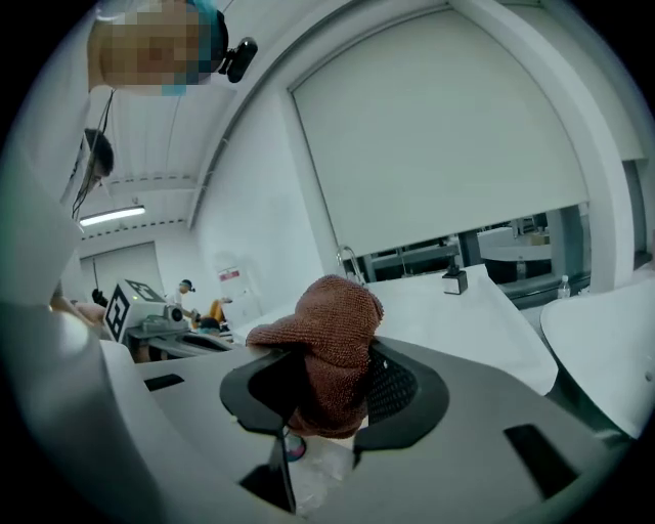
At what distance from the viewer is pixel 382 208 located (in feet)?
2.534

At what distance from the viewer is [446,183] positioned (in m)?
0.571

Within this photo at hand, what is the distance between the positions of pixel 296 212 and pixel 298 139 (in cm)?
57.7

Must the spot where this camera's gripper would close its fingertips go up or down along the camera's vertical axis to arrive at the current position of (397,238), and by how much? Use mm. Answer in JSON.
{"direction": "up", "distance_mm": 166}

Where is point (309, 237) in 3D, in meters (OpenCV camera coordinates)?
(-0.141, -0.145, 0.958)

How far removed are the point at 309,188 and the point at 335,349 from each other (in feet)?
3.456

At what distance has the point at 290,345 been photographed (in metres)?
0.081

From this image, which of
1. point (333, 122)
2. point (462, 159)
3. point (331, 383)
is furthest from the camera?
point (333, 122)

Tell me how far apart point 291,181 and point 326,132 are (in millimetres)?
419

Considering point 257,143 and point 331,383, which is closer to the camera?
point 331,383

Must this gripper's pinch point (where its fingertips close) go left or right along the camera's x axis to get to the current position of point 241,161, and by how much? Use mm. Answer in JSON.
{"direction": "left", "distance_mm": 914}

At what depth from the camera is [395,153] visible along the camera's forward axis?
26.47 inches

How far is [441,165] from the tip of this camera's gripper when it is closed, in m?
0.850

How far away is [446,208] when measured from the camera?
594 millimetres

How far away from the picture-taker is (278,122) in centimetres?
91.6

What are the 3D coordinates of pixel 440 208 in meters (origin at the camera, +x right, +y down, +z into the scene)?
(0.501, -0.244, 0.611)

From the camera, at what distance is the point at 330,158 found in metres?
0.898

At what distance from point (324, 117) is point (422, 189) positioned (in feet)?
2.754

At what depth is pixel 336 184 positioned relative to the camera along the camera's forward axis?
3.002ft

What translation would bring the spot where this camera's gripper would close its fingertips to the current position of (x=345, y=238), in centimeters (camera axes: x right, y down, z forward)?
(8.9, -18.8, 83.1)

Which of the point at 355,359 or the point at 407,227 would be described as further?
the point at 407,227

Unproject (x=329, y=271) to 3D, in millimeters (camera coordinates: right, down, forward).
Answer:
(-19, 68, 980)

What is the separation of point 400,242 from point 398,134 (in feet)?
1.881

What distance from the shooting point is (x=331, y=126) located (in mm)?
839

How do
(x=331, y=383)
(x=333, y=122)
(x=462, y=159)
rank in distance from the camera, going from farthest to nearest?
1. (x=333, y=122)
2. (x=462, y=159)
3. (x=331, y=383)

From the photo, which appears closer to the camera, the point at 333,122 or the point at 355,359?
the point at 355,359

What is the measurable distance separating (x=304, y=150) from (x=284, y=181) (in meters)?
0.280
